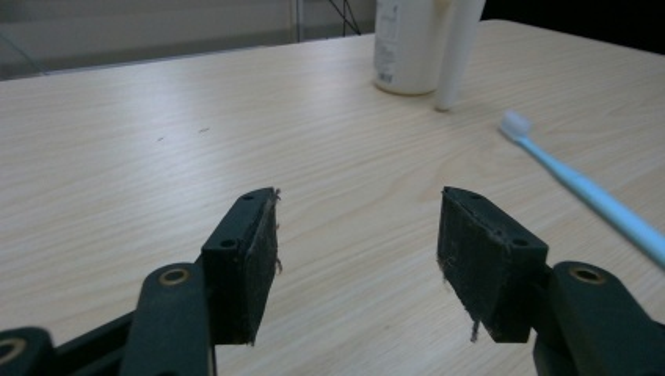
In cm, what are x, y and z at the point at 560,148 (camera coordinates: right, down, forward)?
(19.9, -3.5, 29.5)

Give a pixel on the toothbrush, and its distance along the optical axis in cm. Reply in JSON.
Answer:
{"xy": [585, 188], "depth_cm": 23.0}

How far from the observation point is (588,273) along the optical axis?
6.5cm

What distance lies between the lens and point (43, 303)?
0.150 m

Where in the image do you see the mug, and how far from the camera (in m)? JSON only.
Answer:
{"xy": [408, 47], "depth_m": 0.318}

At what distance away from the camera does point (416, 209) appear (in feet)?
0.706

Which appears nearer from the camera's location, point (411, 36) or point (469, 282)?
point (469, 282)

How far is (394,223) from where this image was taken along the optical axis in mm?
203

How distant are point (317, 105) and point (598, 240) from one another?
0.253 metres

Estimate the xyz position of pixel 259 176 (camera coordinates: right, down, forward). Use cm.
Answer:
(-5.1, -0.8, 23.8)

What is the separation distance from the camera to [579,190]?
233mm

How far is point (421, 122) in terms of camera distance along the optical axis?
32.1 centimetres

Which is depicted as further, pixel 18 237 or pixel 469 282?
pixel 18 237

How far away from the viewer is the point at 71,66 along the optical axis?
1288 mm

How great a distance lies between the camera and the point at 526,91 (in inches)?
16.09

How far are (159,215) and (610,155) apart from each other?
354mm

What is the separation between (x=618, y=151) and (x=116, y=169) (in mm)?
407

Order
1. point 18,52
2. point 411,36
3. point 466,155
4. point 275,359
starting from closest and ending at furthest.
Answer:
1. point 275,359
2. point 466,155
3. point 411,36
4. point 18,52

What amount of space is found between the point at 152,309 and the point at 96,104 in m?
0.346
